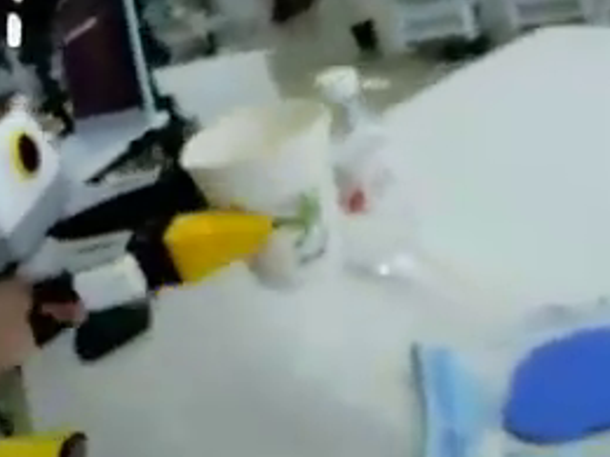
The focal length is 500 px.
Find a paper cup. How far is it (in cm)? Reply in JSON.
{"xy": [261, 158], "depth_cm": 21.2}
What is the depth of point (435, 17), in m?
2.78
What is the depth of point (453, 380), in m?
0.29
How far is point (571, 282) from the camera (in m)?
0.35
